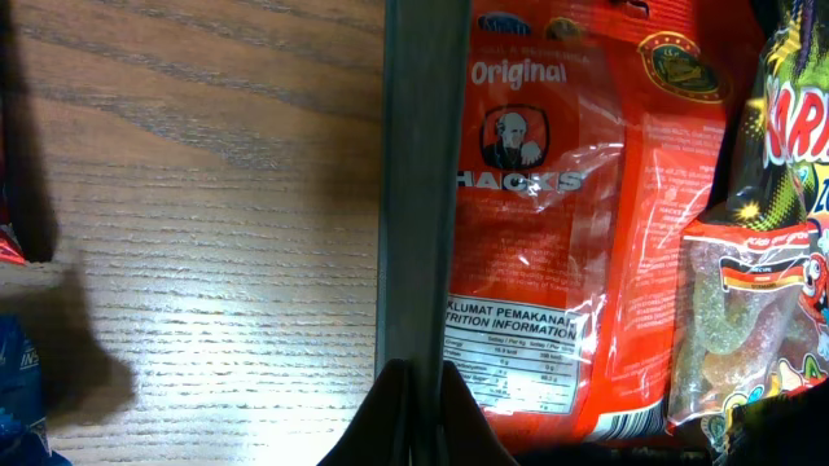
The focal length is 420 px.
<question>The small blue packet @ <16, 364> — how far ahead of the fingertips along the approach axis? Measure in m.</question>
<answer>0.014</answer>
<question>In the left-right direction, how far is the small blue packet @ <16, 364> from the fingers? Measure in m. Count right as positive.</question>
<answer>-0.106</answer>
